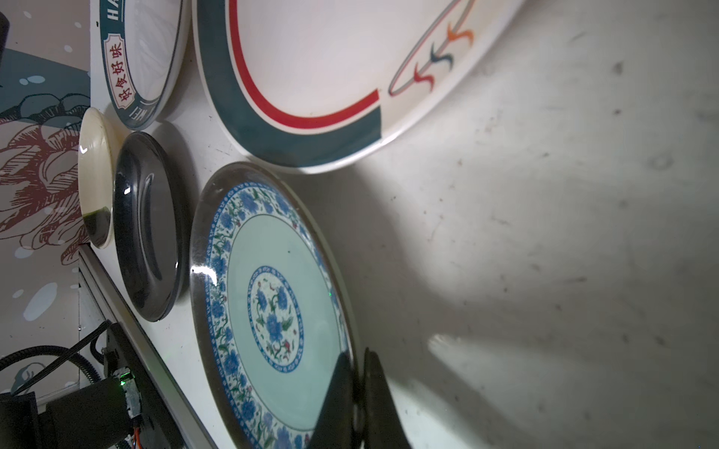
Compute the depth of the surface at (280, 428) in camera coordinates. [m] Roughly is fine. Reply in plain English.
That's 0.14 m.
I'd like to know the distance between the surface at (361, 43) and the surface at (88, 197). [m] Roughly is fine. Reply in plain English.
My estimate is 0.42 m.
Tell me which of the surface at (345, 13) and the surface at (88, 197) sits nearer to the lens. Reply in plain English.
The surface at (345, 13) is closer to the camera.
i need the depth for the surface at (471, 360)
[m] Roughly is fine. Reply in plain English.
Its depth is about 0.09 m.
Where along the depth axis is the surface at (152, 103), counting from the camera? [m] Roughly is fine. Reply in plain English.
About 0.21 m from the camera.
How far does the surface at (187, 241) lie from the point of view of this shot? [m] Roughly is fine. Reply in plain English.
It's roughly 0.19 m from the lens.
